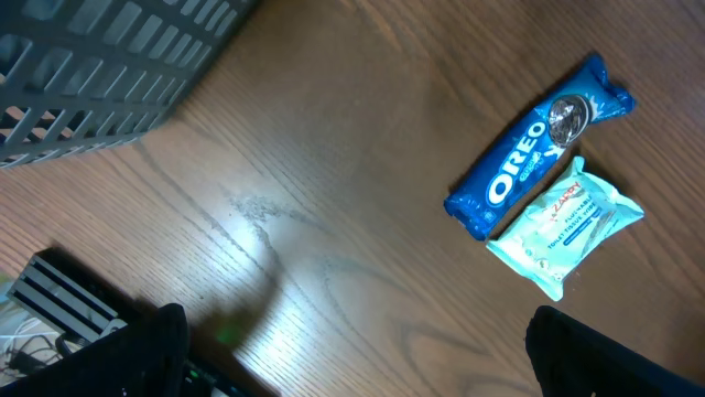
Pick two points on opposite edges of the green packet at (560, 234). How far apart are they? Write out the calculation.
Real span ≈ 11.5 cm
Endpoints: (521, 274), (611, 184)
Span in pixels = √((611 - 521)² + (274 - 184)²) = 127 px
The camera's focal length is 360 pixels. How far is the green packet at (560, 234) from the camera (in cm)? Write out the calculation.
Distance from the camera = focal length × real span / span in pixels = 360 × 11.5 / 127 = 32.6 cm
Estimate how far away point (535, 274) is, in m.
0.340
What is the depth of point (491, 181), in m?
0.334
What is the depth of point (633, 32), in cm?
33.7
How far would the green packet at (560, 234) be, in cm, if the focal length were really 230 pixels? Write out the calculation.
Distance from the camera = focal length × real span / span in pixels = 230 × 11.5 / 127 = 20.8 cm
